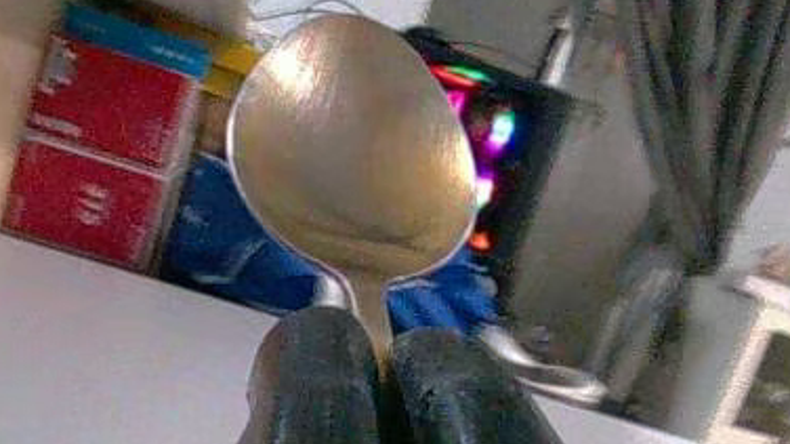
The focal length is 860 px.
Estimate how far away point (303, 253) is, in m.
0.131
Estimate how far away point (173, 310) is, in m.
0.763
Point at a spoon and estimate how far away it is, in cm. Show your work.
Position in the image: (351, 160)
Opposite edges: (259, 60), (454, 252)
Apparent size = √((454 − 259)² + (252 − 60)²) = 274 px
Physical size ≈ 4.3 cm
Distance = focal length × physical size ÷ apparent size = 860 × 4.3 ÷ 274 = 13.5 cm
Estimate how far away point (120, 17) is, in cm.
98.8
